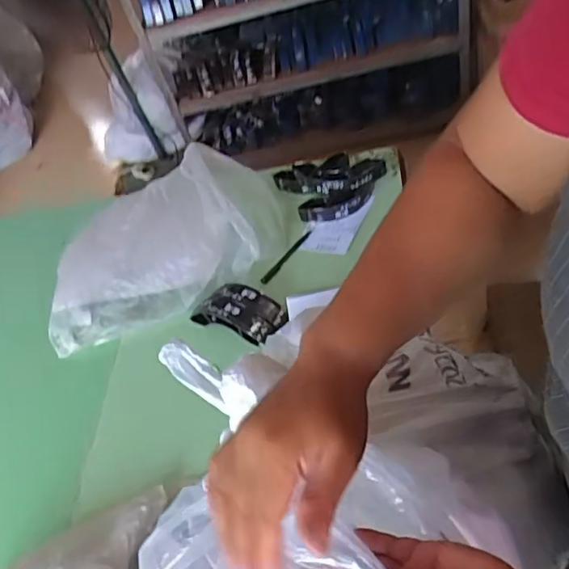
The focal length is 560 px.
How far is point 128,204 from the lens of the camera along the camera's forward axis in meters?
1.069

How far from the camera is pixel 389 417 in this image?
56.0 centimetres

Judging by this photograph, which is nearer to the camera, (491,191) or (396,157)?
(491,191)

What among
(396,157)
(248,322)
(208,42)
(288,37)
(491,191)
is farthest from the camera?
(208,42)

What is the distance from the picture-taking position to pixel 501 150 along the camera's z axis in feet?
1.268

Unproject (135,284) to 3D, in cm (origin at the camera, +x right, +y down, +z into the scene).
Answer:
(-26.4, -0.1, 99.2)

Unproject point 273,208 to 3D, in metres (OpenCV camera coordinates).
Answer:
(-0.022, -0.155, 1.131)

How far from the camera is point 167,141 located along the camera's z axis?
8.109 feet

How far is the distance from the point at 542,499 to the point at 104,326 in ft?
2.413

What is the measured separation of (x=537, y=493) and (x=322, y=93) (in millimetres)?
1742

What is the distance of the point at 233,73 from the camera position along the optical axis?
200.6 cm

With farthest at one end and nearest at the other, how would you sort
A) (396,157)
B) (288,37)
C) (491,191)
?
(288,37) → (396,157) → (491,191)

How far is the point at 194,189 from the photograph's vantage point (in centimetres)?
103.6

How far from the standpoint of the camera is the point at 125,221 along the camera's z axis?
3.371 ft

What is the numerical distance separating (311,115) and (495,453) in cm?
169.6

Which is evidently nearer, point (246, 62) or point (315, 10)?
point (315, 10)

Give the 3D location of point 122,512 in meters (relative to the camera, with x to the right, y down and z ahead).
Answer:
(-0.221, 0.310, 0.761)

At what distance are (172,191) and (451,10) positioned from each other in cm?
131.9

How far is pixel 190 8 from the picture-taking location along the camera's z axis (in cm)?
182.4

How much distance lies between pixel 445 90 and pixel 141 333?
162.0 centimetres

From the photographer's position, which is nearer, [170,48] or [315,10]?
[315,10]

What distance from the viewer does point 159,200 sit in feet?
3.452

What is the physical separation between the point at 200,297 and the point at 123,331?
0.513 feet
